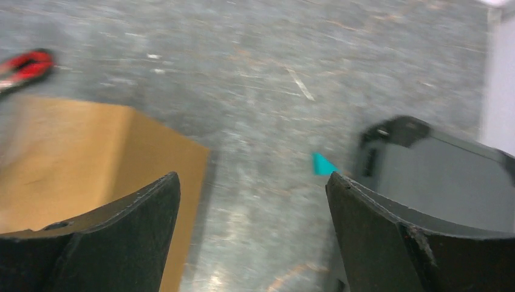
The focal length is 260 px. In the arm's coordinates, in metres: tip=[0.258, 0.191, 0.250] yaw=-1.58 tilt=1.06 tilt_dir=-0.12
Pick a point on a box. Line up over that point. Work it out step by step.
Box: pixel (88, 150)
Going straight down, the gripper lands at: (224, 184)
Offset right in the picture ≈ -0.117 m
Offset up in the picture ≈ 0.022 m
Picture right, in the arm's axes = (cos(yaw), sin(yaw)) = (cos(-1.58), sin(-1.58)) = (-0.009, -1.000)
Picture up, in the arm's axes = (-sin(yaw), cos(yaw)) = (1.000, -0.009)
Move = offset right × picture right + offset up × picture up = -0.117 × (-0.009, -1.000) + 0.022 × (1.000, -0.009) = (0.023, 0.117) m
Target = tip + move = (0.258, 0.191) + (0.023, 0.117) = (0.281, 0.308) m
Distance to move = √(0.023² + 0.117²) = 0.119 m
Already lined up (within 0.02 m)? 0.119 ≥ 0.02, so no
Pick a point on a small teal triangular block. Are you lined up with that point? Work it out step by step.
Small teal triangular block: pixel (324, 167)
Going straight down, the gripper lands at: (224, 184)
Offset right in the picture ≈ 0.148 m
Offset up in the picture ≈ 0.024 m
Picture right, in the arm's axes = (cos(yaw), sin(yaw)) = (cos(-1.58), sin(-1.58)) = (-0.009, -1.000)
Picture up, in the arm's axes = (-sin(yaw), cos(yaw)) = (1.000, -0.009)
Move = offset right × picture right + offset up × picture up = 0.148 × (-0.009, -1.000) + 0.024 × (1.000, -0.009) = (0.023, -0.148) m
Target = tip + move = (0.258, 0.191) + (0.023, -0.148) = (0.281, 0.043) m
Distance to move = √(0.023² + (-0.148)²) = 0.150 m
Lined up (within 0.02 m)? 0.150 ≥ 0.02, so no
